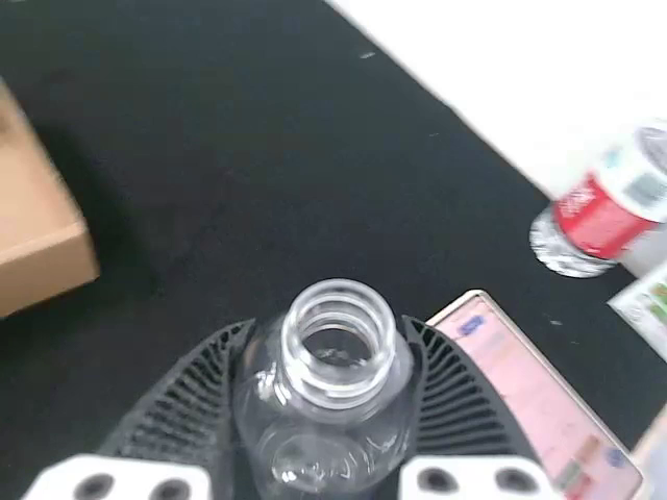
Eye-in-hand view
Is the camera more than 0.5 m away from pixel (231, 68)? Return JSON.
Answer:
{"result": false}
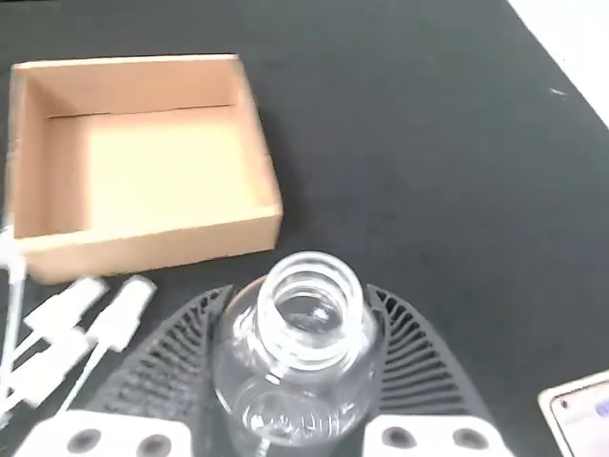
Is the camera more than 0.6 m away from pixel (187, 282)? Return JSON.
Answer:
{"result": false}
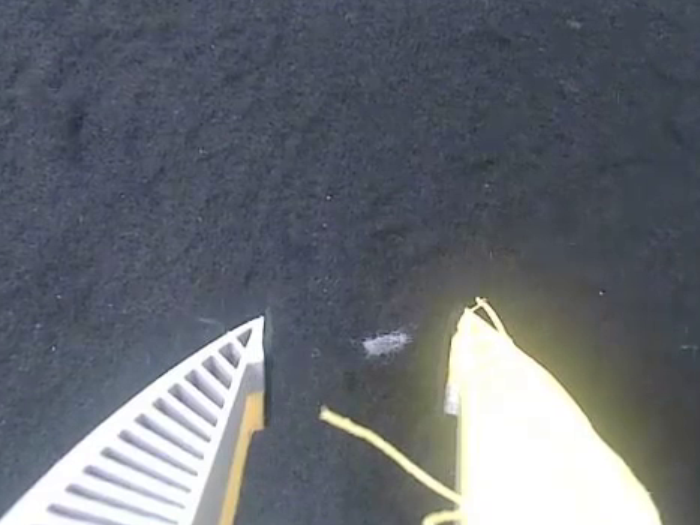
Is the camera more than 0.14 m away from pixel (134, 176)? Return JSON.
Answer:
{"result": true}
